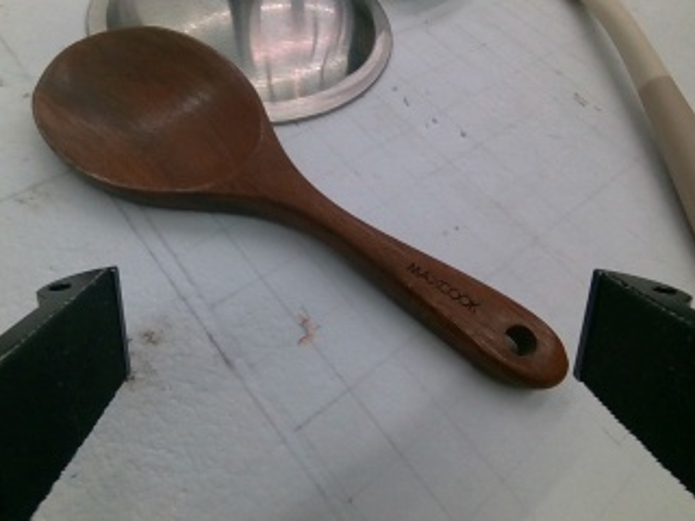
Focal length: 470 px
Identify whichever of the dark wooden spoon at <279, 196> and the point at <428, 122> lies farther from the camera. point at <428, 122>
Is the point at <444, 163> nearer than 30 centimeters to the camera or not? yes
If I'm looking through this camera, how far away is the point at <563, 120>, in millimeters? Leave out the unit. 235
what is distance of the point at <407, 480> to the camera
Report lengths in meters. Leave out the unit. 0.137
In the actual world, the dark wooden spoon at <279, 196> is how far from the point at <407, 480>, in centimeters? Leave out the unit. 9.7
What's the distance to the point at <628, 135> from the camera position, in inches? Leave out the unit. 9.4
